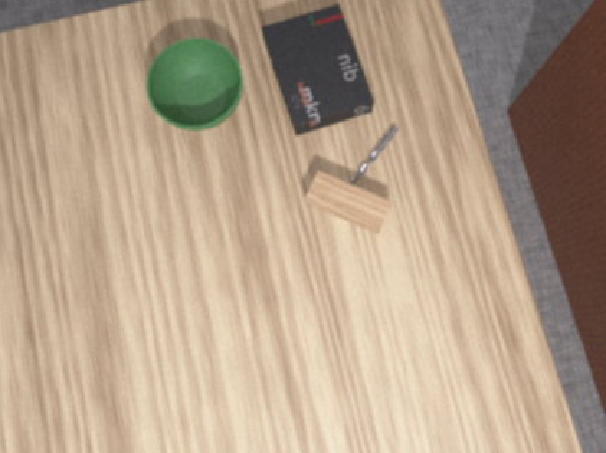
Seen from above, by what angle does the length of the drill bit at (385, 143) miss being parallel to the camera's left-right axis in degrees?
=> 52 degrees.
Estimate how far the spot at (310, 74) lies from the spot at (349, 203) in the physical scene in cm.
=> 14.3 cm.
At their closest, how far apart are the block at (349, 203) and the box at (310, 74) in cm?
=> 5.1 cm.
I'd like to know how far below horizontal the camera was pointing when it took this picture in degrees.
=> 80 degrees.
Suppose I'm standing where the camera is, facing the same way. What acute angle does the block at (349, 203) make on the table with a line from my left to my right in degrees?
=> 24 degrees.
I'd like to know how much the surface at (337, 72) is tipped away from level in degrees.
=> 0 degrees.
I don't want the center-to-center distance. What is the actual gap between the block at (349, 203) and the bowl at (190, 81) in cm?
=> 10.6 cm.
